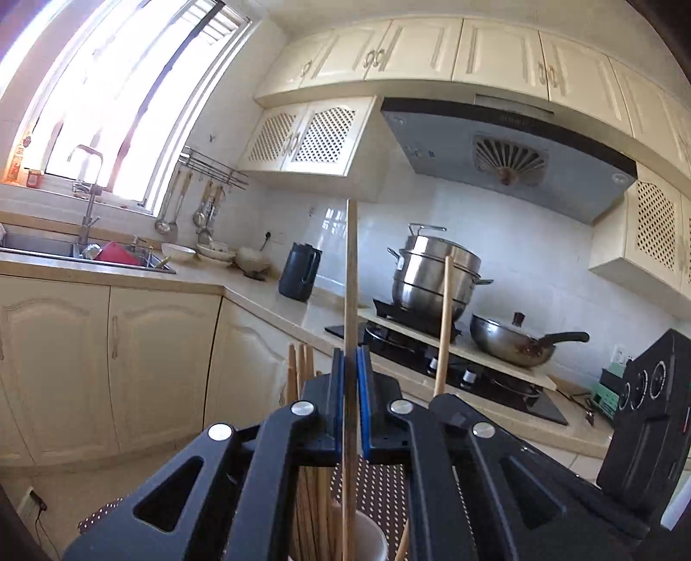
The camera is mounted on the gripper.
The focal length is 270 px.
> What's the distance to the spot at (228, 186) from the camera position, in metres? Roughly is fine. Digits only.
1.32
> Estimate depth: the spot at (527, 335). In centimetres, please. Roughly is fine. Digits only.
59
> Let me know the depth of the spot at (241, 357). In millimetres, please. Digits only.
836
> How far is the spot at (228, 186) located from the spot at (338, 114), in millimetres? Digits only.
728
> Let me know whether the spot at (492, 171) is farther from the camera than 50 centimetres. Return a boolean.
true
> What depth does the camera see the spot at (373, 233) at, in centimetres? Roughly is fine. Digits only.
128
